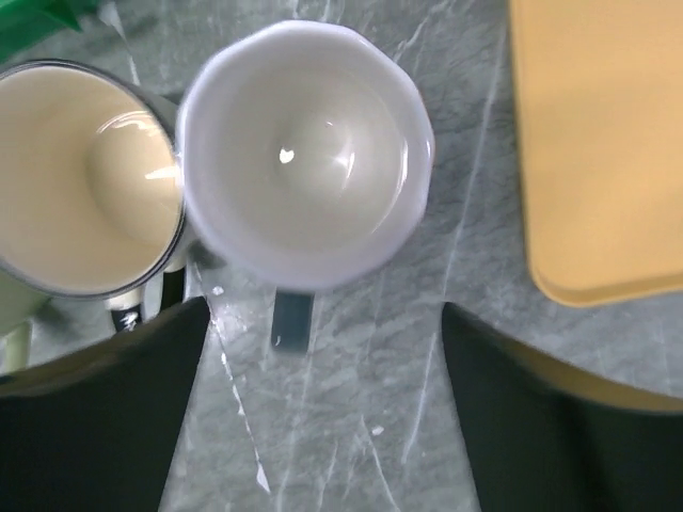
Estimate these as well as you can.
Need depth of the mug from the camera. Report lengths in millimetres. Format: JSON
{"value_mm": 240}

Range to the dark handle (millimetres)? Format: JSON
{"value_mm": 158}

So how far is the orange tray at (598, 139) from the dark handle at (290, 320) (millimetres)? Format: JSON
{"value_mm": 211}

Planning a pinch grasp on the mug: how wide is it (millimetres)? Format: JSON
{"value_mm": 82}

